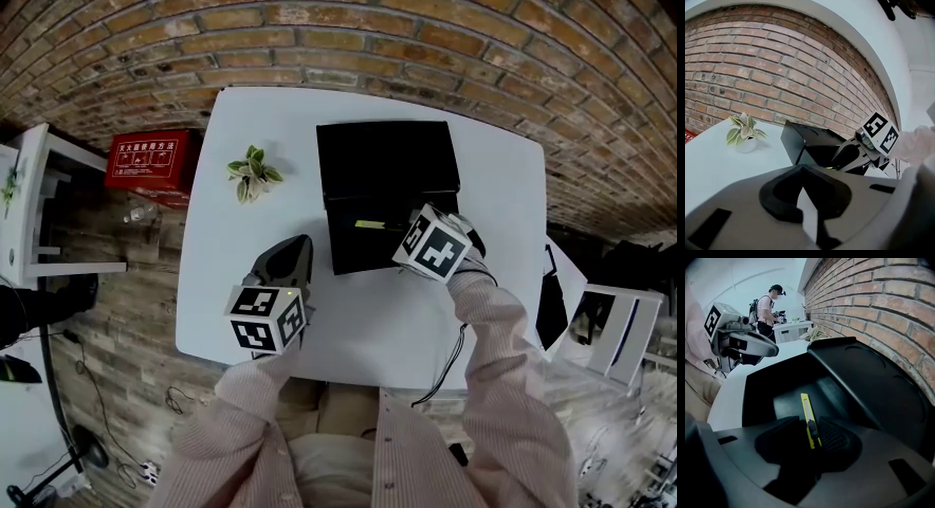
<question>Find the real distance, not the image one, between the box seen at (x=807, y=147) and the spot at (x=733, y=108). Report lengths in cm. Roughly is fine. Tell me briefly.</question>
<answer>Straight line: 41 centimetres.</answer>
<question>Where along the depth axis is the box seen at (x=807, y=147), counting from the camera (cm)? Roughly is fine. Tell me briefly.</question>
<answer>Somewhere near 17 centimetres.</answer>
<question>Could you estimate how far the spot at (x=833, y=76) is from the camera (cm)? Roughly is fine. Tell me briefly.</question>
<answer>Approximately 41 centimetres.</answer>
<question>What depth does the camera see the spot at (x=752, y=128) at (cm)? Roughly is fine. Answer in a sentence.</question>
<answer>The depth is 15 centimetres.</answer>
